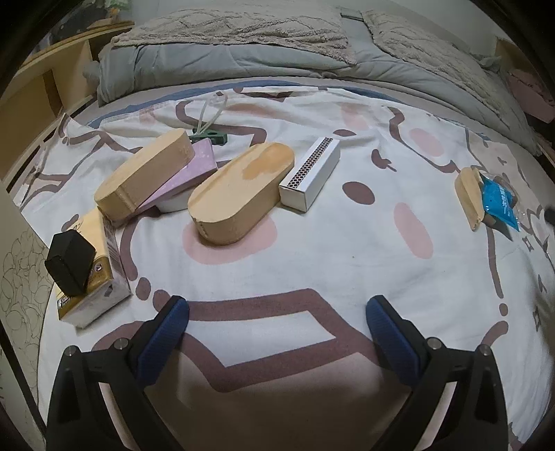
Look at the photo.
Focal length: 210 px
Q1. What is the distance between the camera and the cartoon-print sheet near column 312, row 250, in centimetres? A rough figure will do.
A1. ~12 centimetres.

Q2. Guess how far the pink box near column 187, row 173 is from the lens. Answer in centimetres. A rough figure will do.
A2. ~14 centimetres.

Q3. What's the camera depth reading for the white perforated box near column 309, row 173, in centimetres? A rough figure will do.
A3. ~13 centimetres.

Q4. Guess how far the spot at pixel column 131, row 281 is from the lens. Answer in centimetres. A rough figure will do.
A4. ~11 centimetres.

